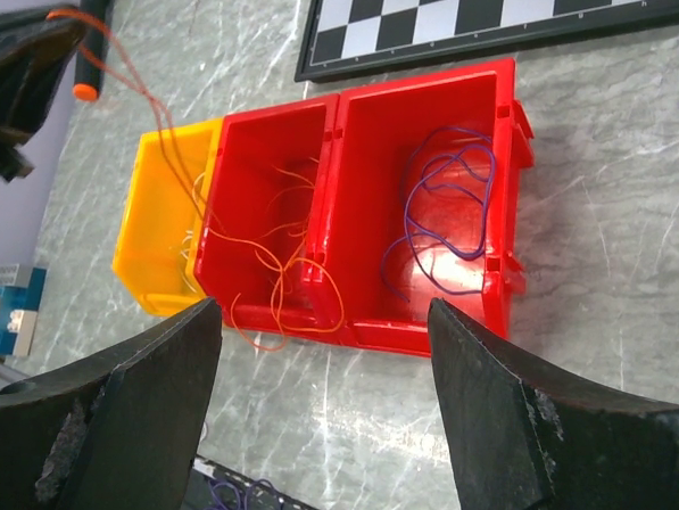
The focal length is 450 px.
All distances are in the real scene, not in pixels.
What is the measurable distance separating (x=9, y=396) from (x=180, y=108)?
22.20 inches

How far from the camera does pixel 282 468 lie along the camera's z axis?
0.372 metres

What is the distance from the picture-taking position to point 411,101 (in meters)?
0.302

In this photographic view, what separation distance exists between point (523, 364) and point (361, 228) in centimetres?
23.9

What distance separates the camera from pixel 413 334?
0.289 meters

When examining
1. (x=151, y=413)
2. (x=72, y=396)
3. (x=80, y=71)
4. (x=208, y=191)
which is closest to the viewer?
(x=72, y=396)

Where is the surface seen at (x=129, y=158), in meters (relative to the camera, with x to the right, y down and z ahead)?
(-0.288, -0.132, 0.608)

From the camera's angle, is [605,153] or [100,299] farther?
[100,299]

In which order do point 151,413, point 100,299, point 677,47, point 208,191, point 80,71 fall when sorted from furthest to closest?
point 80,71
point 100,299
point 208,191
point 677,47
point 151,413

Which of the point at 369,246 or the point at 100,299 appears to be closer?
the point at 369,246

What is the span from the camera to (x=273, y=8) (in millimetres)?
509

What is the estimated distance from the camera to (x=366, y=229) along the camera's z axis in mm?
330

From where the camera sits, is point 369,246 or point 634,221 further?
point 369,246

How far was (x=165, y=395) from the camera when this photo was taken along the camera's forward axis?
0.102 metres

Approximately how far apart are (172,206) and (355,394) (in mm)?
278

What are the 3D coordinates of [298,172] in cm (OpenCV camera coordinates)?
(-3.9, -7.9, 42.8)

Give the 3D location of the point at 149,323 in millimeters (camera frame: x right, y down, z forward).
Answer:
(-217, 79, 509)

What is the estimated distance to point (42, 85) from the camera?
0.871ft

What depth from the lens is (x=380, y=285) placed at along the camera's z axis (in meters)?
0.348

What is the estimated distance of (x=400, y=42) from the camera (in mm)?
375

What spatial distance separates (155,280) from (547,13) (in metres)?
0.418

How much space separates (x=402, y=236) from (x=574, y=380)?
27.6cm
